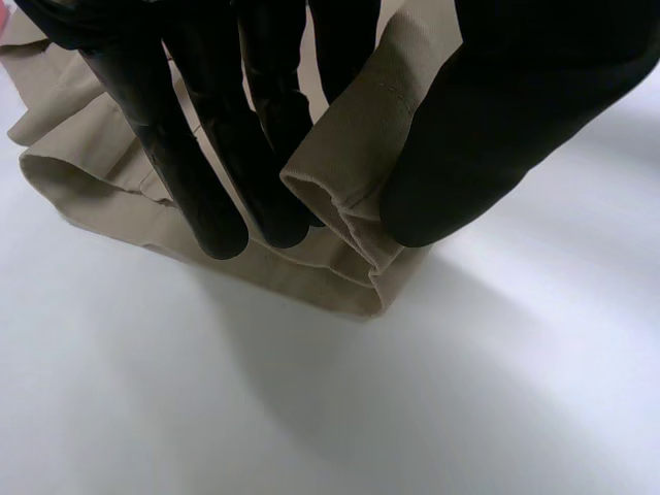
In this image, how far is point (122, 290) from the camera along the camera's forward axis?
234mm

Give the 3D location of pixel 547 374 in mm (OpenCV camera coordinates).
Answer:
(92, 53, 171)

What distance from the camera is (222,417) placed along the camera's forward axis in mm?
193

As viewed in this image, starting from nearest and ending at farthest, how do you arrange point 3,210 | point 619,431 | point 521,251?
point 619,431, point 521,251, point 3,210

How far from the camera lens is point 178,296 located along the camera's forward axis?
8.87 inches

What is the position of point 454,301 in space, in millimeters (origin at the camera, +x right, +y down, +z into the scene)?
(58, 24, 190)

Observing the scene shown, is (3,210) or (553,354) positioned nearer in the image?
(553,354)

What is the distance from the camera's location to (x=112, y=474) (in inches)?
7.67

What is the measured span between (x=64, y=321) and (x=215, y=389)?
0.348 feet

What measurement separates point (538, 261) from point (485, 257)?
24 millimetres

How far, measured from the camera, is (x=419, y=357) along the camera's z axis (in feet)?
0.605

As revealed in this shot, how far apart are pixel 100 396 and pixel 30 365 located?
50mm

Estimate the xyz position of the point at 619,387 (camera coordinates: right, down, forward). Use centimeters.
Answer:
(11.8, 5.6, 16.4)

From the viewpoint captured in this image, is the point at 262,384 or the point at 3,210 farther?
the point at 3,210

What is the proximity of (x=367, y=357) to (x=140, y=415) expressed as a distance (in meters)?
0.119

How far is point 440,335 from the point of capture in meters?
0.186

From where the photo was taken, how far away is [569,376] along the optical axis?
16.9 centimetres

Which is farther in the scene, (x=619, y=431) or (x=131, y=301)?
(x=131, y=301)

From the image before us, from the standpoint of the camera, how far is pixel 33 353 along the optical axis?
0.227m

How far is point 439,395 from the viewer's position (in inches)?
6.94

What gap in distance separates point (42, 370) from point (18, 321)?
0.125 feet

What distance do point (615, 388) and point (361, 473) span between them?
0.110 metres

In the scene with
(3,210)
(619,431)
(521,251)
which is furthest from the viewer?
(3,210)
